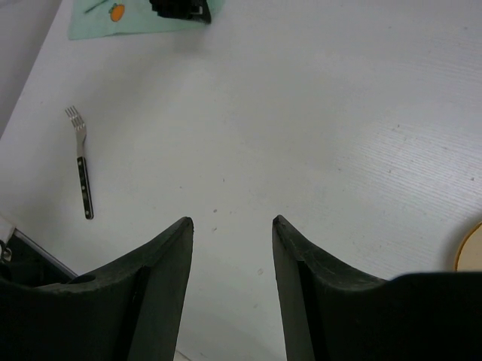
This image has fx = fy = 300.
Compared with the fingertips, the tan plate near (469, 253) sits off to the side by 25.7 cm right.
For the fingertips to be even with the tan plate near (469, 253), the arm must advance 6.6 cm.
